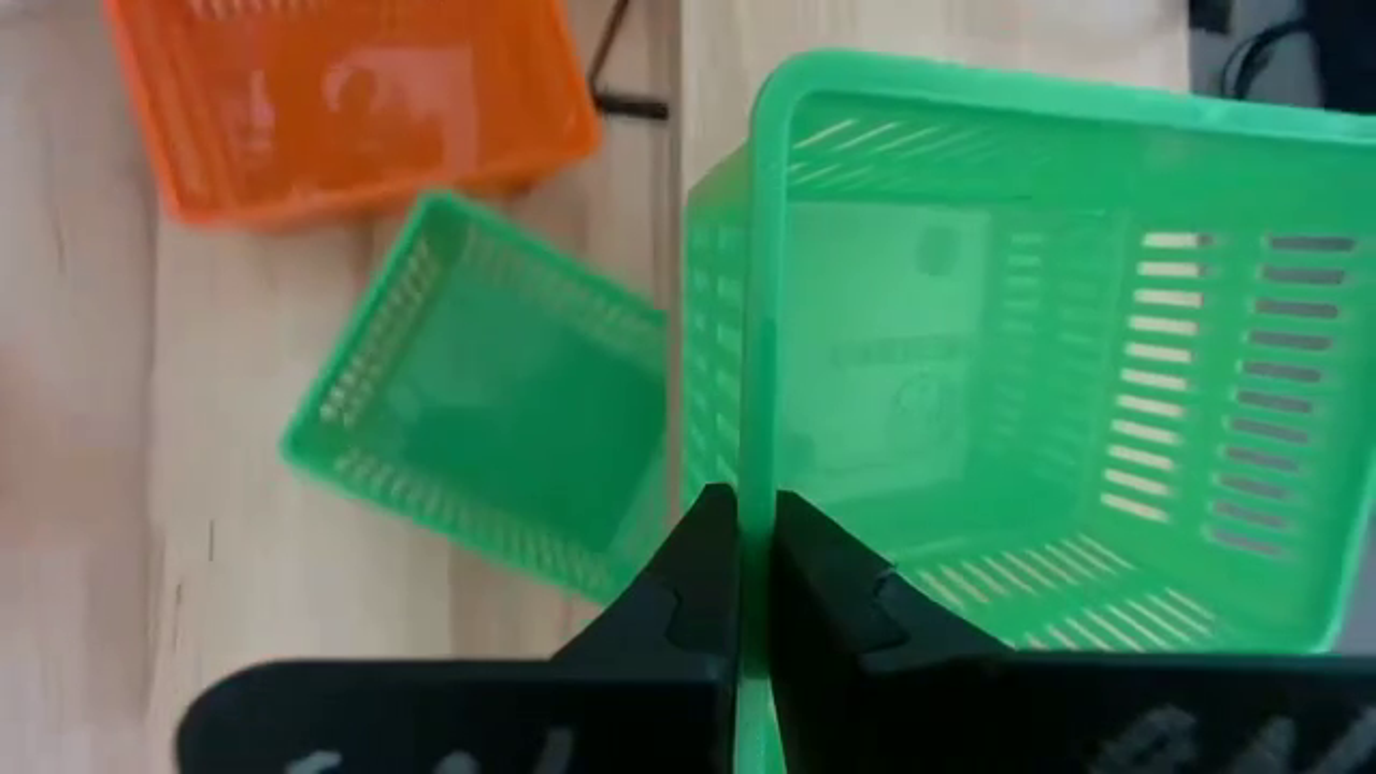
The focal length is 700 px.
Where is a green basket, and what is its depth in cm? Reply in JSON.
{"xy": [480, 420], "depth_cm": 30.7}
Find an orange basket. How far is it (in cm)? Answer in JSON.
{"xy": [327, 106], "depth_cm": 29.5}
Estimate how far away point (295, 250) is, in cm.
28.8
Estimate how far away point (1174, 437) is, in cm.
18.3
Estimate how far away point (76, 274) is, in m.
0.264
